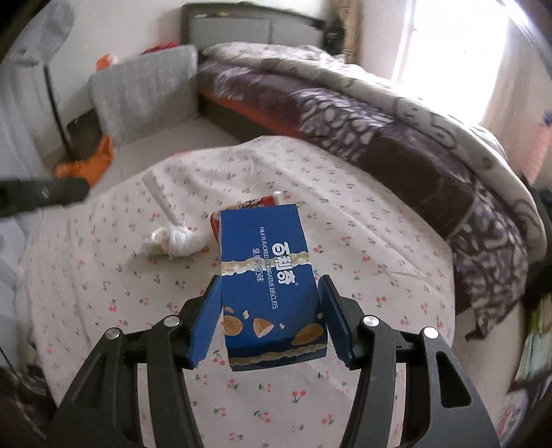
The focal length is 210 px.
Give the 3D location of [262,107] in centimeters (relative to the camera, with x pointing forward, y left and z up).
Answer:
(65.8, 3.2, 42.2)

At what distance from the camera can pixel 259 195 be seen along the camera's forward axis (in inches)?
13.49

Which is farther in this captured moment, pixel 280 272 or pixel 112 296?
pixel 112 296

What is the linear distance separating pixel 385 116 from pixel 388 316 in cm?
50.6

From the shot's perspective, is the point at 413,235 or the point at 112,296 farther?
the point at 413,235

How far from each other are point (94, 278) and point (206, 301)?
25.7 centimetres

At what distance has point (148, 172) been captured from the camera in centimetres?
36.6

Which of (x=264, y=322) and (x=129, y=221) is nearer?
(x=264, y=322)

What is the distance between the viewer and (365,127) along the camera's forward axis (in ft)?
1.380

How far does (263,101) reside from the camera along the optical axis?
2.113 ft

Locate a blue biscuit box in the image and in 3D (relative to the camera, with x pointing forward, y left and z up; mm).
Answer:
[269,275], at (118, 1, -27)

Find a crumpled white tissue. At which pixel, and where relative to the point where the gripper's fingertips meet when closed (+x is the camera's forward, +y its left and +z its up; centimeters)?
(172, 241), offset (11.4, 12.4, 2.1)

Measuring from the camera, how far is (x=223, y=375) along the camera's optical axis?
6.81 inches

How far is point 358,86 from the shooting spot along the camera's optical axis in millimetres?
519

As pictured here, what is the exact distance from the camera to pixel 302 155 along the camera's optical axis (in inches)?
16.88

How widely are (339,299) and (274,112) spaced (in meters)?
0.666

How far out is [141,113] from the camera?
930mm

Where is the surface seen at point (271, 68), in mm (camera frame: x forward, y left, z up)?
(766, -1, 730)

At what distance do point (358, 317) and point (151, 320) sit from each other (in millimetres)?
224
